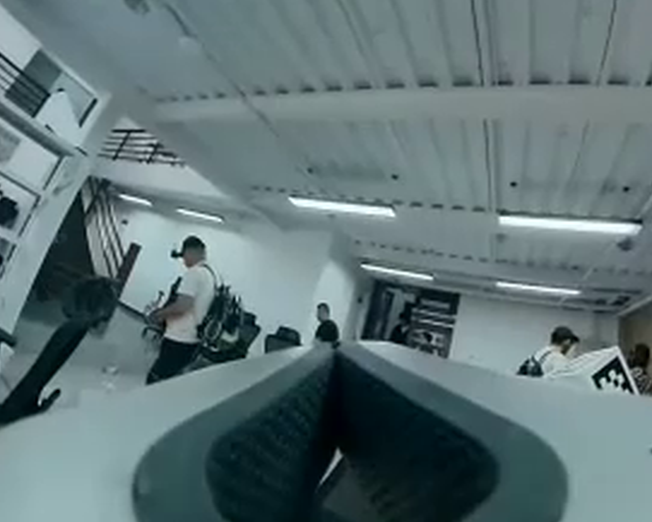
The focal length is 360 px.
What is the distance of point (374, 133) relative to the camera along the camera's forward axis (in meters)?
2.93

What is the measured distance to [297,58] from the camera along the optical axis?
2252mm

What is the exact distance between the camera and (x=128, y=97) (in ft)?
10.46

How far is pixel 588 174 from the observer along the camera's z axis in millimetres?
2570

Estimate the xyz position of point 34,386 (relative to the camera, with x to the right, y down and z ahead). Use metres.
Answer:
(-0.842, 0.416, 0.932)

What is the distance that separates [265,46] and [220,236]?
372.1 centimetres

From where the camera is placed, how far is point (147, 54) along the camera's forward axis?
8.591ft

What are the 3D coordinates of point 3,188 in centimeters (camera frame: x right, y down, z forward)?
(-568.6, -93.1, 512.3)

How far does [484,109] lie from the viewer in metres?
2.06

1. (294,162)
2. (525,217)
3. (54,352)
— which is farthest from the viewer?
(294,162)

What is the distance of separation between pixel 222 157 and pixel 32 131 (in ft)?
7.69

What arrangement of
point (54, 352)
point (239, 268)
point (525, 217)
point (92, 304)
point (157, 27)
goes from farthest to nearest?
1. point (239, 268)
2. point (525, 217)
3. point (157, 27)
4. point (92, 304)
5. point (54, 352)

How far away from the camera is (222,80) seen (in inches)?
108.54

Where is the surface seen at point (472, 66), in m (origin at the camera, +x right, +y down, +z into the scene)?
(0.899, -1.129, 1.872)

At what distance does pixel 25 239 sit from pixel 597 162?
187.36 inches

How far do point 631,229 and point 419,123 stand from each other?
6.467 feet

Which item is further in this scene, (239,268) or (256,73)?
(239,268)

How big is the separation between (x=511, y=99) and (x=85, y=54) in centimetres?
363.7

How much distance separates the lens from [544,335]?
194.67 inches

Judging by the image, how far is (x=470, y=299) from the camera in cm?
532.9

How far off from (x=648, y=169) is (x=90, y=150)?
4861mm

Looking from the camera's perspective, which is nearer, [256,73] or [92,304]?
[92,304]

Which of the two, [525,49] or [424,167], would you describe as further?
[424,167]
